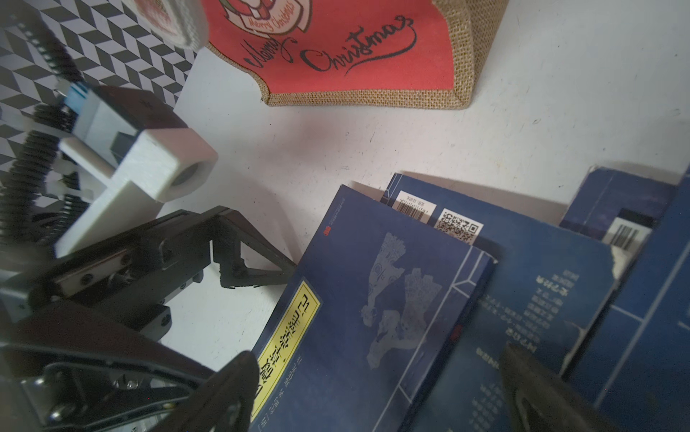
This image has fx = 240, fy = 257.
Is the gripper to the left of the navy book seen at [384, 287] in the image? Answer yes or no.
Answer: yes
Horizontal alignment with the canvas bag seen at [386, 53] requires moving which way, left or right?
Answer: right
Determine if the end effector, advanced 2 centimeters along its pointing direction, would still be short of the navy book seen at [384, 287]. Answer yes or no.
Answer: yes
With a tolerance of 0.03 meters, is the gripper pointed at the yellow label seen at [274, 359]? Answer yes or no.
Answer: no
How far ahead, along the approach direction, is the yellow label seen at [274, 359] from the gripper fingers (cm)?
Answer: 4.5 centimeters
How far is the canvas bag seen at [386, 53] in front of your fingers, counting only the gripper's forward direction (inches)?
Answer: 5.3 inches
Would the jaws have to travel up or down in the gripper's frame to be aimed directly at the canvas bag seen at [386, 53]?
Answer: up
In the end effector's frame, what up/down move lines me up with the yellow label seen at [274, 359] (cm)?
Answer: down: 6.2 centimeters
